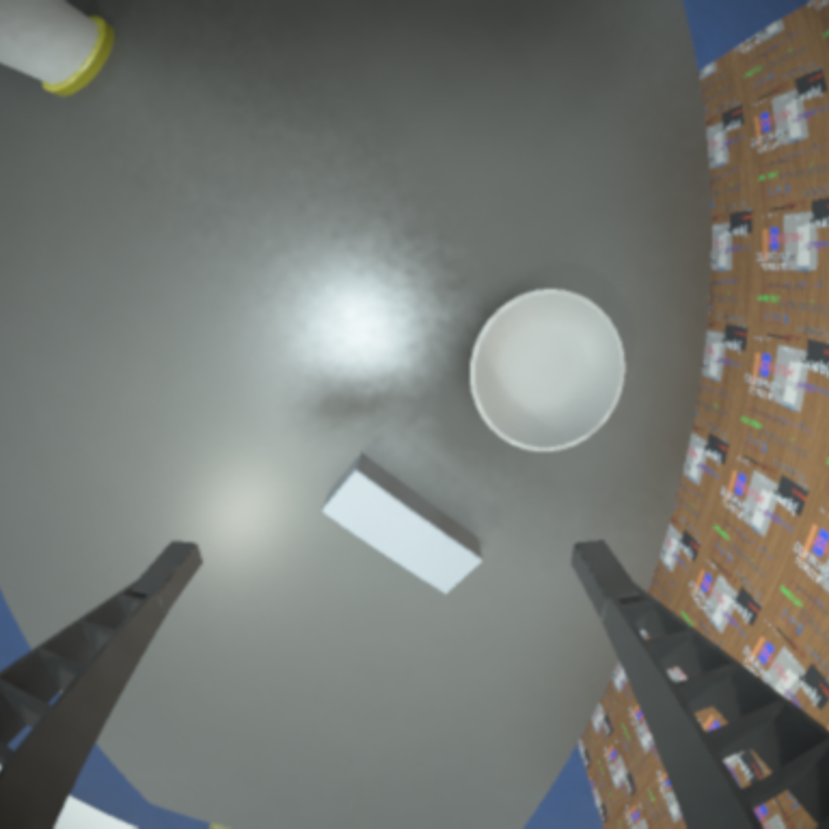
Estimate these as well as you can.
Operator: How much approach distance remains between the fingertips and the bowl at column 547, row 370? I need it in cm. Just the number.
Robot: 22.0
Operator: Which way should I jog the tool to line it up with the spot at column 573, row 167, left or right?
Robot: right
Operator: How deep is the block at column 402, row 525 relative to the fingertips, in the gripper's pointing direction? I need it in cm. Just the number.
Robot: 18.7
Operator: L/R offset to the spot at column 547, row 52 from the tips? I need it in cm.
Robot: 11.7 to the right
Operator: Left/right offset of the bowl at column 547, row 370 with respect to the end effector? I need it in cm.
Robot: 11.1 to the right
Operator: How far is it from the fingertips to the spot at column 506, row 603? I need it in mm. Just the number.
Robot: 325
